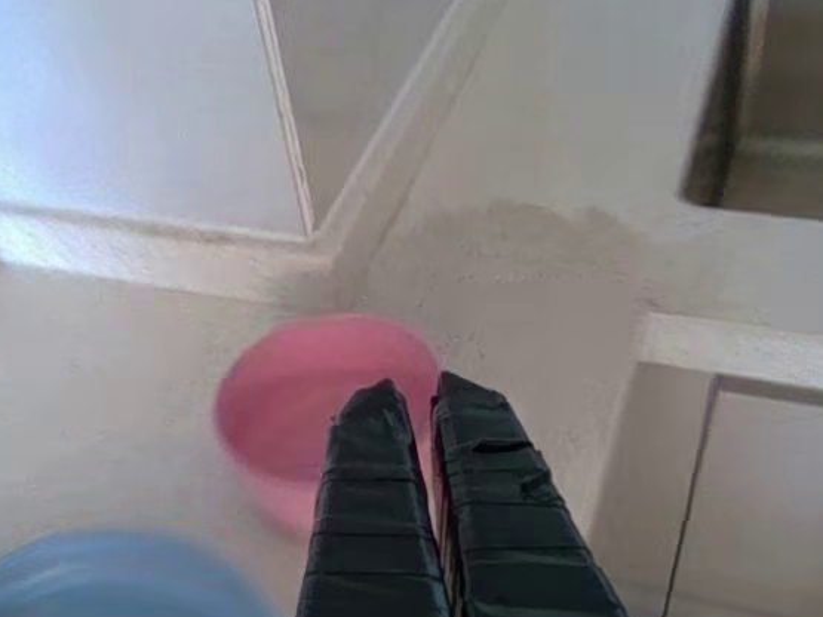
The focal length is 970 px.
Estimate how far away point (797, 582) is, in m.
0.700
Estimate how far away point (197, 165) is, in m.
0.538
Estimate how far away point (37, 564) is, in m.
0.476
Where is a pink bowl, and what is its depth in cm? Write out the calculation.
Location: (321, 358)
Endpoints: (239, 467), (421, 338)
Apparent size = sqrt((421 - 239)**2 + (467 - 338)**2) = 223 px
Actual size ~ 10.9 cm
Distance = focal length * actual size / apparent size = 970 * 10.9 / 223 = 47.4 cm
